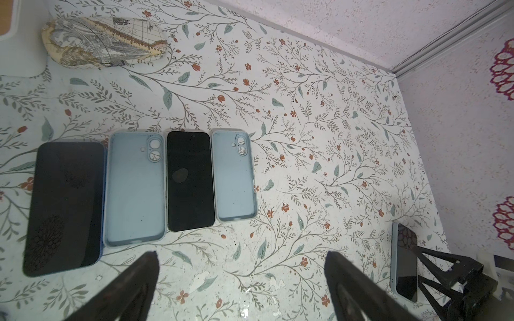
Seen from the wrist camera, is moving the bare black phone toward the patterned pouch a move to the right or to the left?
left

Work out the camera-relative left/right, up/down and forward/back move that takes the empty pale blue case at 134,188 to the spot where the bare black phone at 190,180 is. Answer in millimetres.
right 72 / up 8 / forward 27

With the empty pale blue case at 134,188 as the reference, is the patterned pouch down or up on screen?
up

